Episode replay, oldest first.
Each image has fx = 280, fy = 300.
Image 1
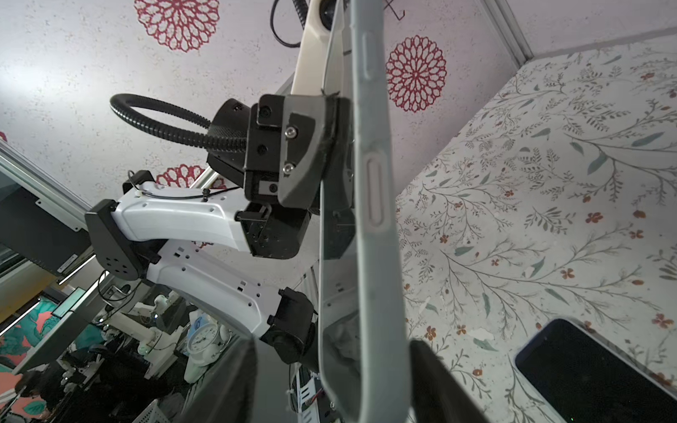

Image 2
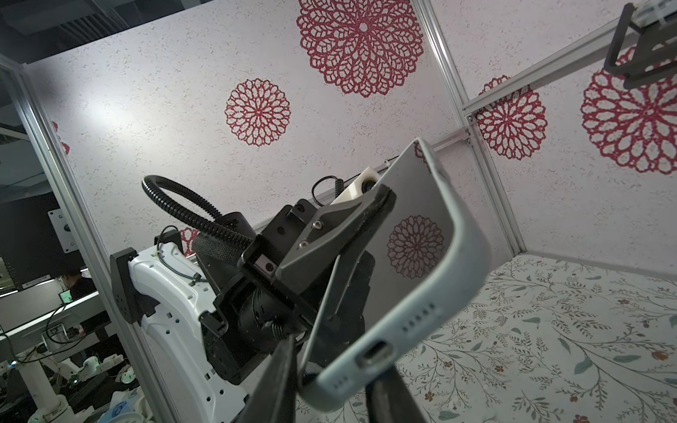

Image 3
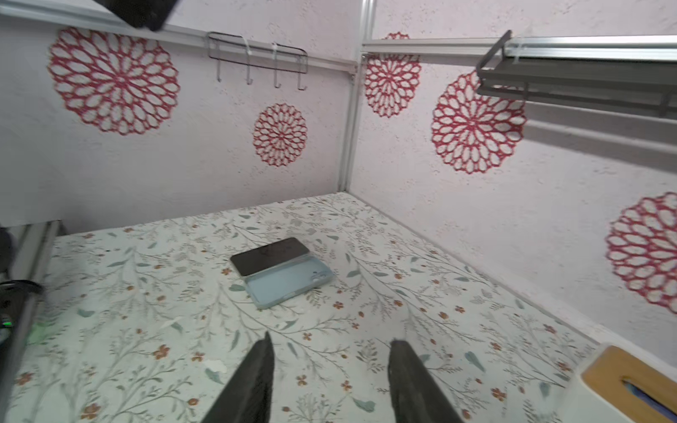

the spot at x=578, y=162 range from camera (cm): 49.9
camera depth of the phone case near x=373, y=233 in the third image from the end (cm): 6.6
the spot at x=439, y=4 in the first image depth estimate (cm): 67.3
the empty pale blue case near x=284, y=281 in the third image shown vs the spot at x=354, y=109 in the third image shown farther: spot at x=354, y=109 in the third image shown
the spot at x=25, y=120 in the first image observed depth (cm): 57.4
